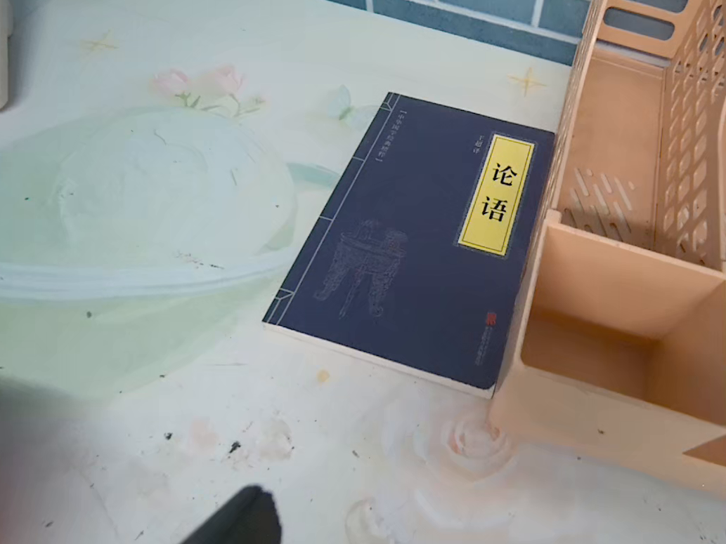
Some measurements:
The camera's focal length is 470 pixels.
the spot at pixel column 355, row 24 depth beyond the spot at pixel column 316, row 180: 7.8cm
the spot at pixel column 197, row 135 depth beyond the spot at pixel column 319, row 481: 11.2cm
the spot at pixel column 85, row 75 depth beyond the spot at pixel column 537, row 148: 7.6cm
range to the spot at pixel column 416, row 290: 28.4cm
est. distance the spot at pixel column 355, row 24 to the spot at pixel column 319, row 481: 33.9cm
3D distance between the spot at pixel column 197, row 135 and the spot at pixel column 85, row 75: 10.1cm
